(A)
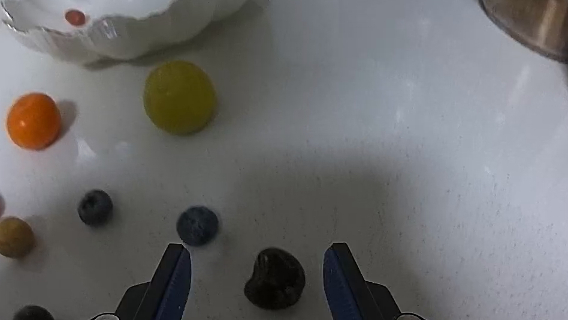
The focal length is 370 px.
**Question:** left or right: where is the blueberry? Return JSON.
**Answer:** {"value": "left"}

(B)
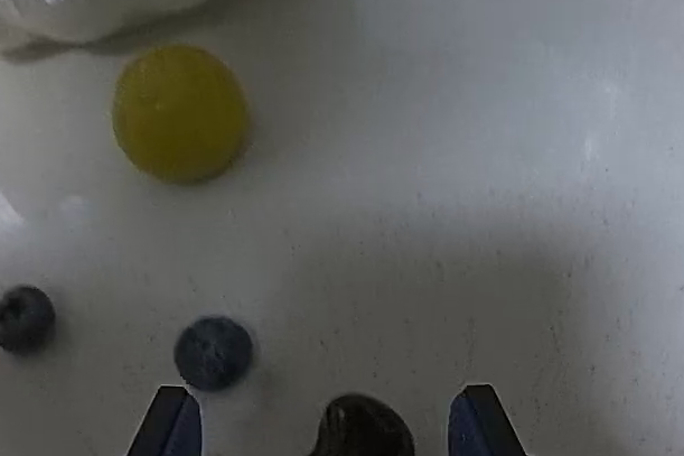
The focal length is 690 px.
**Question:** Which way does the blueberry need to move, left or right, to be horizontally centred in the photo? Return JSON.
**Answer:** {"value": "right"}

